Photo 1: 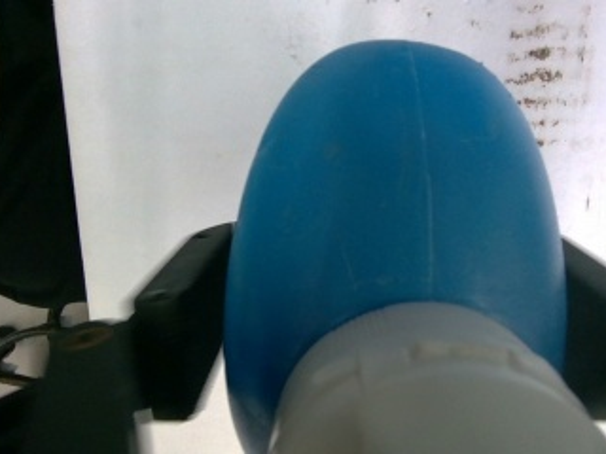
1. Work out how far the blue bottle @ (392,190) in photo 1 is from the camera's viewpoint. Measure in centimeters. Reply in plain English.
I'd estimate 7 cm.
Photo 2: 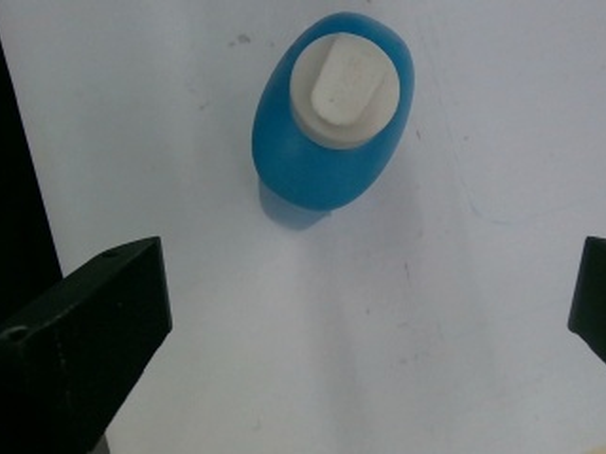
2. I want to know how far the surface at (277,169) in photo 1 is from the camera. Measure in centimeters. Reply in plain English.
Depth: 8 cm.
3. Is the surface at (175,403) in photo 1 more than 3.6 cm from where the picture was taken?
Yes.
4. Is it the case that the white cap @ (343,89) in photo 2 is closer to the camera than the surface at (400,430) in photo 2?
Yes.
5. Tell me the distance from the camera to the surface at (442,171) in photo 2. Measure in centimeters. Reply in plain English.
Maybe 31 cm.
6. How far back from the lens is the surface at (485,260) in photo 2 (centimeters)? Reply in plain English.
31 cm.
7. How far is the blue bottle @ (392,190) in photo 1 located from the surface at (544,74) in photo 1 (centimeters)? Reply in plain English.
Roughly 18 cm.
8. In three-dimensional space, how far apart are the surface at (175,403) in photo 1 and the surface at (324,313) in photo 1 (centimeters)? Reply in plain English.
Best guess: 3 cm.
